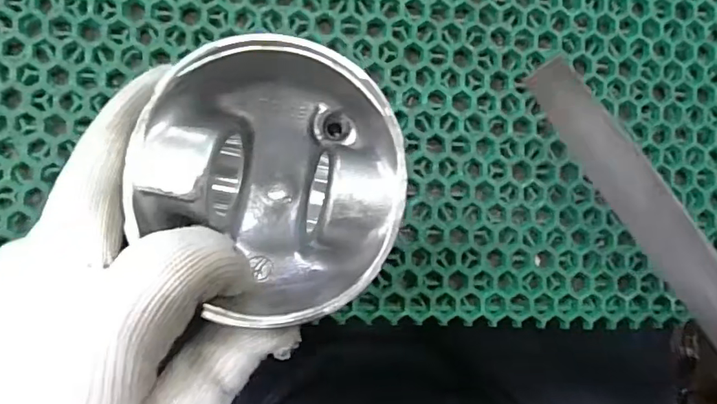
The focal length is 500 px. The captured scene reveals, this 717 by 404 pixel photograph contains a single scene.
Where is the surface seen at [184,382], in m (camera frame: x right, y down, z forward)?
(-0.055, 0.057, 0.157)

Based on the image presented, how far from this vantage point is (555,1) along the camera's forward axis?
0.243 metres

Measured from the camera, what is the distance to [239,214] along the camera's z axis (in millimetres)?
192

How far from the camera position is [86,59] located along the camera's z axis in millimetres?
217

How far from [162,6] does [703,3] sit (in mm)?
261

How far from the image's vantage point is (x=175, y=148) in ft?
0.514

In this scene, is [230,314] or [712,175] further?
[712,175]

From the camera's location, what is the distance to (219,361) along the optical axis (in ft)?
0.521

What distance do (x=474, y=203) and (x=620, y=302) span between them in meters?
0.087

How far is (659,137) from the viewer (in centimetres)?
24.9

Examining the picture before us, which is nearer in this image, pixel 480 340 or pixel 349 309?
pixel 349 309

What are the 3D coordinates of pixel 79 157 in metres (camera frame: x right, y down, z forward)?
(-0.084, -0.013, 0.151)

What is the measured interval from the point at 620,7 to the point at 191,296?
24.0 centimetres

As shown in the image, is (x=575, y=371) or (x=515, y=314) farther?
(x=575, y=371)

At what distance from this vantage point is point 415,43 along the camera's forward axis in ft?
0.769

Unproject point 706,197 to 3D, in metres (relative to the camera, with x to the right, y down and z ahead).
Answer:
(0.171, -0.002, 0.248)

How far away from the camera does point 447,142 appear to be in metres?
0.234

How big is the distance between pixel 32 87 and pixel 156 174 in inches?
4.19

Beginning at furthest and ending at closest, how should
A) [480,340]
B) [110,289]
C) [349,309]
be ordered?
[480,340] > [349,309] > [110,289]

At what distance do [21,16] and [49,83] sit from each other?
0.030 meters

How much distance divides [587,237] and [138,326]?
0.658 ft

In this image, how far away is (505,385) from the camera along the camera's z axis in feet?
1.293

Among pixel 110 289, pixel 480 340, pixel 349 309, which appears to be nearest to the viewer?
pixel 110 289
